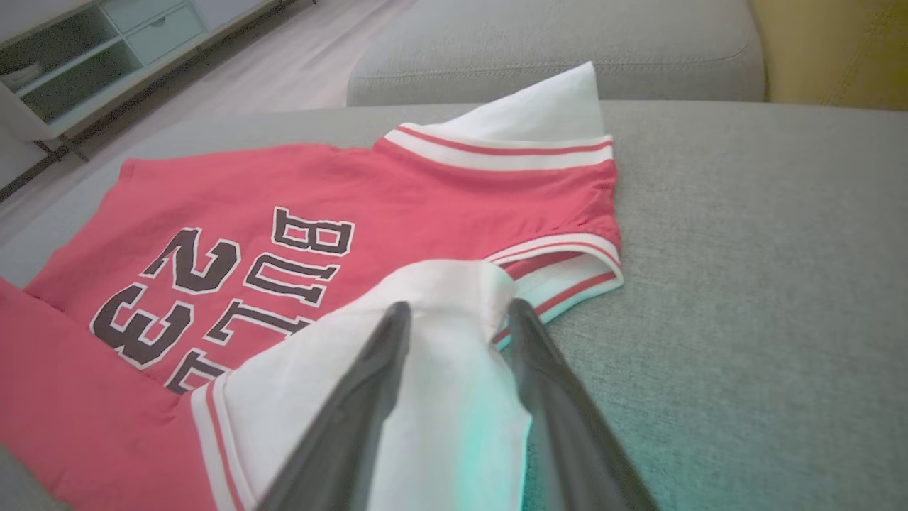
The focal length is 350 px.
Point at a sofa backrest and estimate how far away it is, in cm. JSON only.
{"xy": [554, 43], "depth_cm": 40.9}
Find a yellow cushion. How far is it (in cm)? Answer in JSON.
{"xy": [830, 50], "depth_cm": 29.2}
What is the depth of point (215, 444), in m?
0.128
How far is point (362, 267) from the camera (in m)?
0.182
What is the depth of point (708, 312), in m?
0.135
